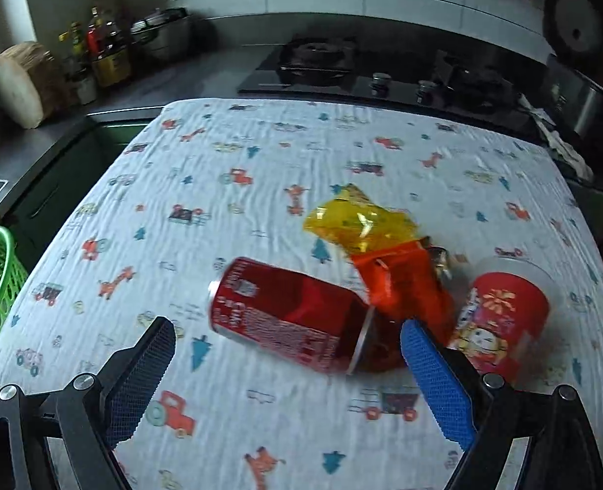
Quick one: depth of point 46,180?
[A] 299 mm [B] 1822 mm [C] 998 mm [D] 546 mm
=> D
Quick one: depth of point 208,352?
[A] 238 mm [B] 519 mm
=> A
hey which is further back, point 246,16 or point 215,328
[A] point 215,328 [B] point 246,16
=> B
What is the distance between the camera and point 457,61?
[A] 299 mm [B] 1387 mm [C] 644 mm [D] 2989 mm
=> C
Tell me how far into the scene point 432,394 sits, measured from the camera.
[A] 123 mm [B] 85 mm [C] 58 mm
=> B
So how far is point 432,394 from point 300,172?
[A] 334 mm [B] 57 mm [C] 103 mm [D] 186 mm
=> A
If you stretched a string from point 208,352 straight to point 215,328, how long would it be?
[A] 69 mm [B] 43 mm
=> B
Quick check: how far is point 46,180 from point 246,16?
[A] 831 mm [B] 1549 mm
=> A
